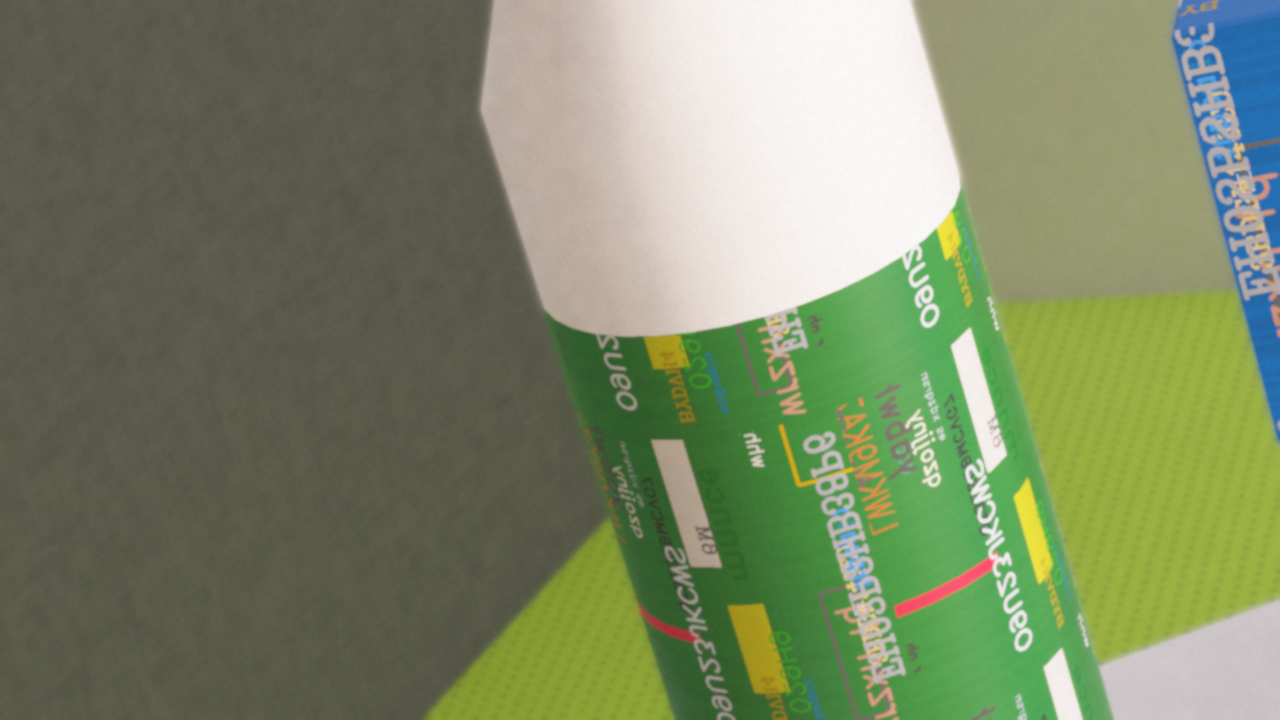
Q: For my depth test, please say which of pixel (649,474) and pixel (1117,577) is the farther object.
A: It would be pixel (1117,577).
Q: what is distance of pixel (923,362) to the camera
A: It's roughly 93.1 centimetres from the lens.
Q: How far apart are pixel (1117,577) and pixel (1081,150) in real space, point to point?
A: Around 57.6 centimetres.
